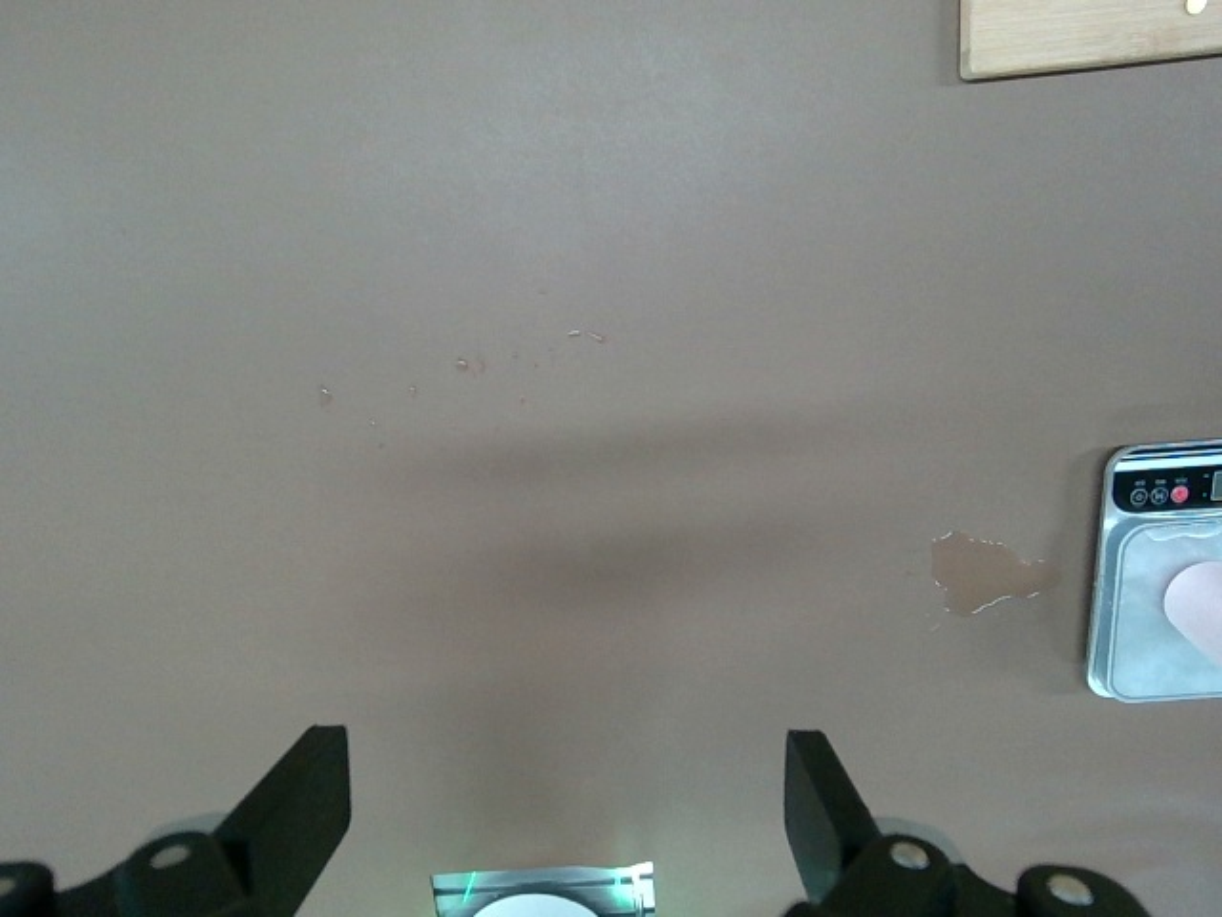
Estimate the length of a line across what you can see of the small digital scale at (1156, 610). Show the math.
True span ≈ 19.6 cm
Edge pixels: (1154, 446), (1154, 700)
Span in the image = 700 − 446 = 254 px
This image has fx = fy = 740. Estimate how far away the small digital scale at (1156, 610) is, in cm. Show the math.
Depth = focal length × true span / span in the image = 740 × 19.6 / 254 = 57.1 cm
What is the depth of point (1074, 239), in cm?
49.9
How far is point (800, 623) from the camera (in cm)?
57.5
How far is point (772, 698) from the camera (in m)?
0.593
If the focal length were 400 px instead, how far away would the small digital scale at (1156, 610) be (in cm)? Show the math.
Depth = focal length × true span / span in the image = 400 × 19.6 / 254 = 30.9 cm
